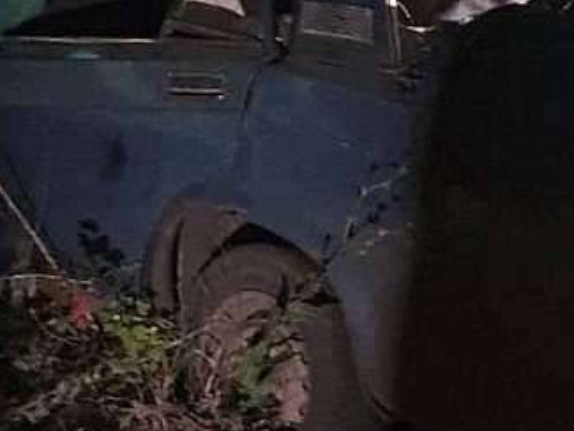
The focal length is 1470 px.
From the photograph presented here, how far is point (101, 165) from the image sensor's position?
4.07 m

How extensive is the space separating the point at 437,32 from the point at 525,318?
27.8 inches

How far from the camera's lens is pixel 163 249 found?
4.01 m

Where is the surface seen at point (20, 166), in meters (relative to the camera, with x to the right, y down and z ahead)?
(-0.76, -0.14, 4.21)

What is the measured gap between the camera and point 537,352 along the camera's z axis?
324 cm

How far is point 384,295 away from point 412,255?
0.43 ft

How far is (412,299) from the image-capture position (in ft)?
11.2

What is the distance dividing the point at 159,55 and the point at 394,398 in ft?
3.75

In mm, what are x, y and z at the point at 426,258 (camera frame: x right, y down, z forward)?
(319, 99, 3369)

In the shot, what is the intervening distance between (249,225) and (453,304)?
27.1 inches

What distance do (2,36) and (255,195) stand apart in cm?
106

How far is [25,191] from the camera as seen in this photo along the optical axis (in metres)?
4.22

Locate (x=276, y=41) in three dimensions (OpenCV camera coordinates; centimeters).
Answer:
(-3, -44, 376)

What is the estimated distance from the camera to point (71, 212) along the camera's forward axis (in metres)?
4.14

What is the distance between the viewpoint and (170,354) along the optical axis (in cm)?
390

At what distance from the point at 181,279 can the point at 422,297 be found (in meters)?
0.87

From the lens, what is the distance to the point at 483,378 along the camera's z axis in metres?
3.34

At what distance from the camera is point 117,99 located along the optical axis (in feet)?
13.2
